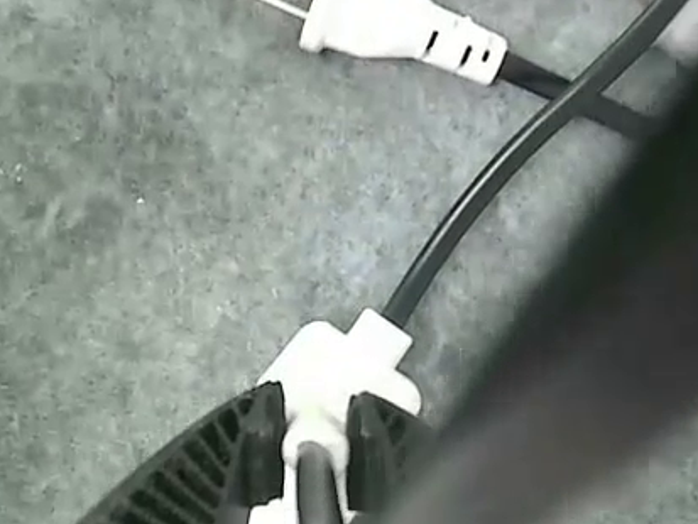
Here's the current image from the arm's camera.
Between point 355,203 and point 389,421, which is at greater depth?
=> Of the two, point 355,203 and point 389,421, the farther is point 355,203.
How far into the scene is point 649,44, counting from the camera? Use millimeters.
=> The distance from the camera to point 649,44 is 134 millimetres.
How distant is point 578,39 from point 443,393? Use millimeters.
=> Point 443,393 and point 578,39 are 70 millimetres apart.
